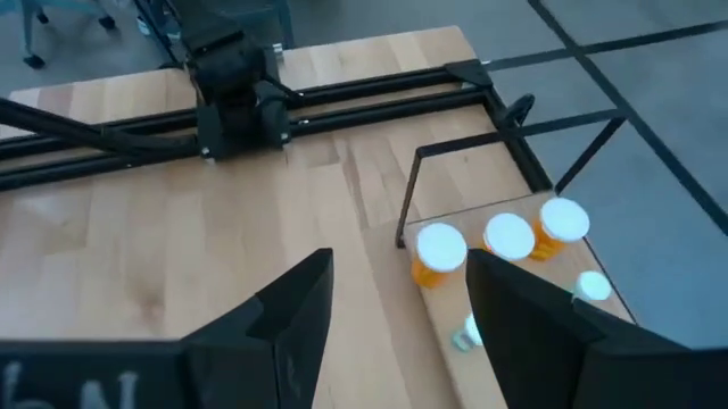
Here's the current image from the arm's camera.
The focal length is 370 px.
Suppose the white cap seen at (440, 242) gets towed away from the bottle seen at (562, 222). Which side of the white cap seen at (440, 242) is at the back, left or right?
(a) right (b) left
(a)

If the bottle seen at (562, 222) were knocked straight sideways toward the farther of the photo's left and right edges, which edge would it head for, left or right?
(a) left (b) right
(a)

